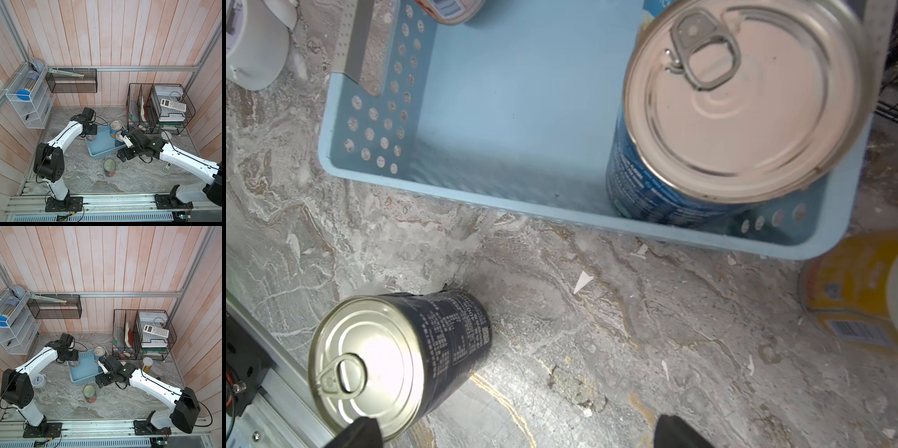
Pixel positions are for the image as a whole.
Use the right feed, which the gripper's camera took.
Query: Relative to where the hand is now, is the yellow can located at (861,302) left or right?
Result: right
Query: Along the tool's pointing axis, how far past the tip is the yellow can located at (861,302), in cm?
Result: 6.8
